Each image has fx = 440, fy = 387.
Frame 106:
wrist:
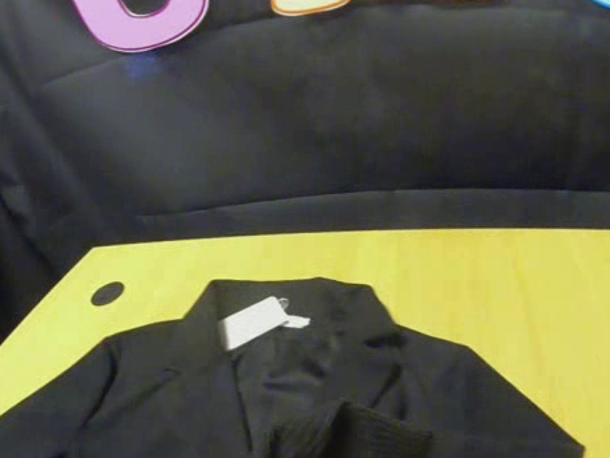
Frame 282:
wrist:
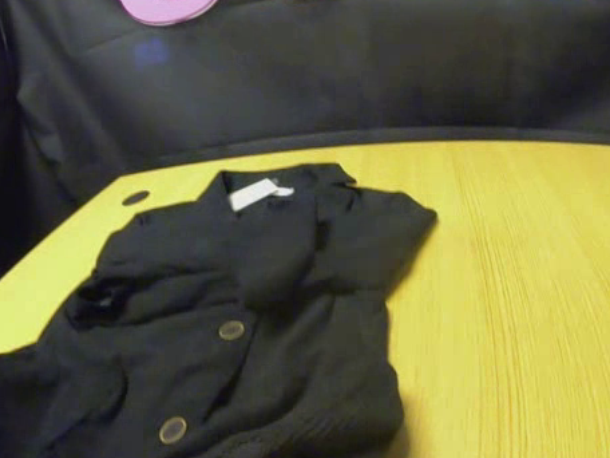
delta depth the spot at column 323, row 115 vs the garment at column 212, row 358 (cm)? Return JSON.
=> {"estimate_cm": 61.3}
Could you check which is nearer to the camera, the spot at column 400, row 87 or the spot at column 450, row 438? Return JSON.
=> {"estimate": "spot at column 450, row 438"}
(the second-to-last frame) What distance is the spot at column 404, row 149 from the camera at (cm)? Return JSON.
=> {"estimate_cm": 68.9}
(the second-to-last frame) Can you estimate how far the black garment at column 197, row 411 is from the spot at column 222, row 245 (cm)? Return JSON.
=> {"estimate_cm": 33.1}
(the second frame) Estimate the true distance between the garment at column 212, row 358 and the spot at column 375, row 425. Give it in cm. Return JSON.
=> {"estimate_cm": 14.3}
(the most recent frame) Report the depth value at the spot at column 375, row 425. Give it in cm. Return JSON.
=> {"estimate_cm": 20.4}
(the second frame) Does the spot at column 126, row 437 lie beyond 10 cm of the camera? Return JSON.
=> {"estimate": true}
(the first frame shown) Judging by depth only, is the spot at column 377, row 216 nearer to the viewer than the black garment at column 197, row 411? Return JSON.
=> {"estimate": false}
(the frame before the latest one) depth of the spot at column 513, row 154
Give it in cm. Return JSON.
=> {"estimate_cm": 64.2}
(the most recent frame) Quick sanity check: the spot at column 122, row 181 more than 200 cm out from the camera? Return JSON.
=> {"estimate": false}
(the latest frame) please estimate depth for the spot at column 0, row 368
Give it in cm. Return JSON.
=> {"estimate_cm": 26.8}
